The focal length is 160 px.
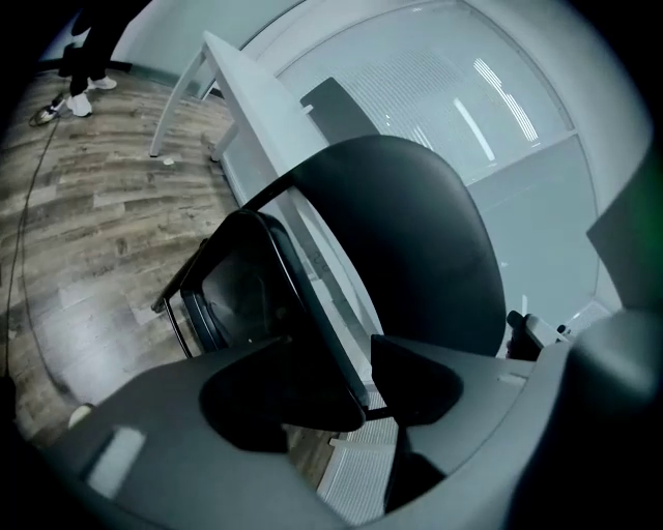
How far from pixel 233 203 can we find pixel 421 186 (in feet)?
4.024

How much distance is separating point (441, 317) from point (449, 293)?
0.033m

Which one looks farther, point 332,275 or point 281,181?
point 332,275

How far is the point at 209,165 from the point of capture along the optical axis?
2.943 feet

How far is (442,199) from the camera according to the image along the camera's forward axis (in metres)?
0.152

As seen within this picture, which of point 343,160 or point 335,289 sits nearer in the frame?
point 343,160

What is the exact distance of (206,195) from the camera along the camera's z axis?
0.827m

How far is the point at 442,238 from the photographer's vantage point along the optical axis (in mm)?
160

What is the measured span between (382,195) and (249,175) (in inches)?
44.58

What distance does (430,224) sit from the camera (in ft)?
0.533

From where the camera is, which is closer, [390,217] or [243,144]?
[390,217]

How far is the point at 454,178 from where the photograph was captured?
14.4cm

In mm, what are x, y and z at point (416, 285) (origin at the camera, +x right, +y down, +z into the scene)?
(109, 28, 177)

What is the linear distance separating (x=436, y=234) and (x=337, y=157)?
158 mm

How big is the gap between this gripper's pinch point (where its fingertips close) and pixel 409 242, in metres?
0.134

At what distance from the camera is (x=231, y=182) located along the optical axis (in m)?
1.004

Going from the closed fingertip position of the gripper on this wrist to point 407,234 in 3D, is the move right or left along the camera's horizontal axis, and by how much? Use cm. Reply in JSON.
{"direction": "right", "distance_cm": 8.6}

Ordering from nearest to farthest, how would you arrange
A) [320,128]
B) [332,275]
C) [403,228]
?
1. [403,228]
2. [332,275]
3. [320,128]

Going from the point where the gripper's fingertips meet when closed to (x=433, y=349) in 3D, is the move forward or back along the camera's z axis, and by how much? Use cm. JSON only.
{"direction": "back", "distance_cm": 5.8}

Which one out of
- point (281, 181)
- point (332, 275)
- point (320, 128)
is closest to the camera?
point (281, 181)

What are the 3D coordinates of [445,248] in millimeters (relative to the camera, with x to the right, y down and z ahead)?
(139, -17, 161)

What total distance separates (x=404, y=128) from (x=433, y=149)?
0.173 metres

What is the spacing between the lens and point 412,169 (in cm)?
15.7

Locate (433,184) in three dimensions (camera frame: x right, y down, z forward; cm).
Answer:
(12.3, -9.3, 15.3)

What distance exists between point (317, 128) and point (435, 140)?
1.967 ft

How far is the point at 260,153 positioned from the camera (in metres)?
0.239

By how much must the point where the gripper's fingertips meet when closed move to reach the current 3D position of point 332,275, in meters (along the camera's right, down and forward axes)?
(-0.003, -0.031, 0.156)
